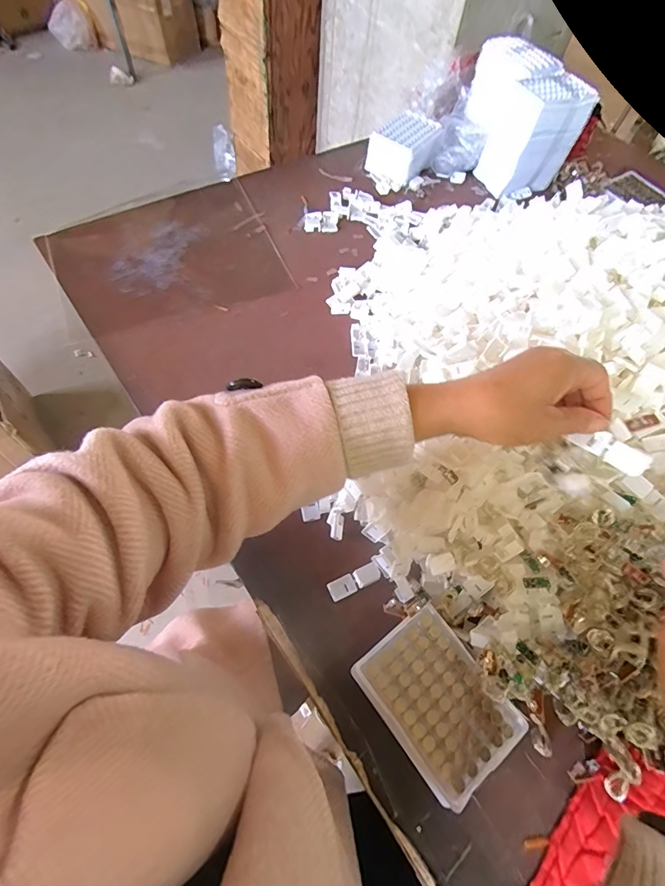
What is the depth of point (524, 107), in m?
0.726
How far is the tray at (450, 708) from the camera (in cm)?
37.6
